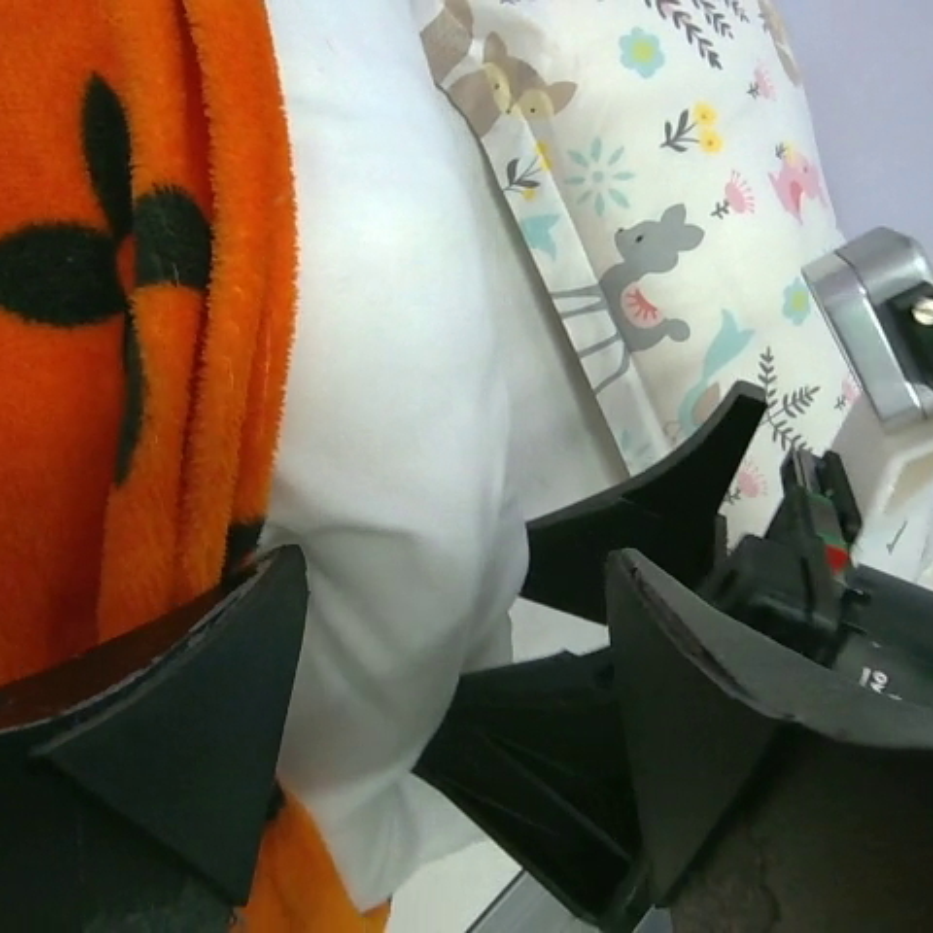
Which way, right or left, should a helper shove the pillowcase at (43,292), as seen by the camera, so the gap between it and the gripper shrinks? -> right
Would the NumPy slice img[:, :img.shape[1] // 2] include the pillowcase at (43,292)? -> yes
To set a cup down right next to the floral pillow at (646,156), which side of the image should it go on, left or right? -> right
